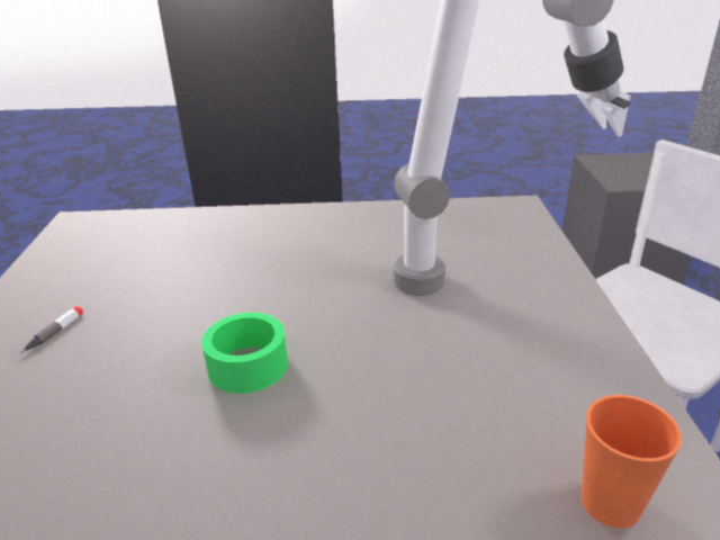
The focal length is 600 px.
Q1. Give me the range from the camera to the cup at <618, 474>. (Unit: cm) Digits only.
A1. 50.6

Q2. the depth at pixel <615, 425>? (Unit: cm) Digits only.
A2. 56.3

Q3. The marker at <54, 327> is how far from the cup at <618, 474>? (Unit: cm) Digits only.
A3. 71.4

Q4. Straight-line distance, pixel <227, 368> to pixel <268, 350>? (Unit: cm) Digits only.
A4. 5.0

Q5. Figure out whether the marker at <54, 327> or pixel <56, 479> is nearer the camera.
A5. pixel <56, 479>

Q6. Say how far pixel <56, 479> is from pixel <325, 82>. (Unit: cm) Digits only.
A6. 145.2

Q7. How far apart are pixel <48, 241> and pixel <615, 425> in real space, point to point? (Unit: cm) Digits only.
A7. 95.3

